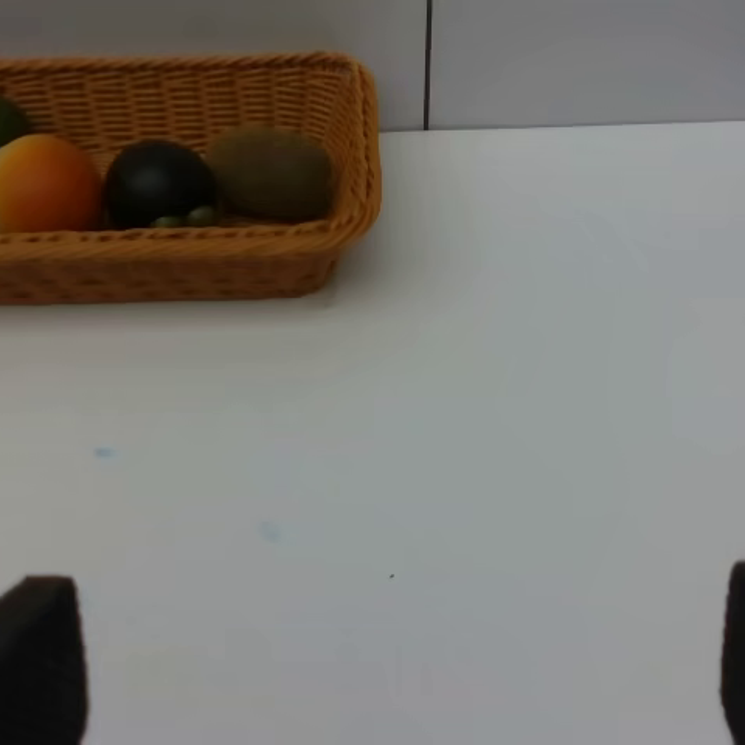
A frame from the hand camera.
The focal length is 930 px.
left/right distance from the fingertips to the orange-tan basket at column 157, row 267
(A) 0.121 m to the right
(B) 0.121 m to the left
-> (B)
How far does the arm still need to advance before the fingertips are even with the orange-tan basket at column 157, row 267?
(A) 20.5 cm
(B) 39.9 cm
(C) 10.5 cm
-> (B)
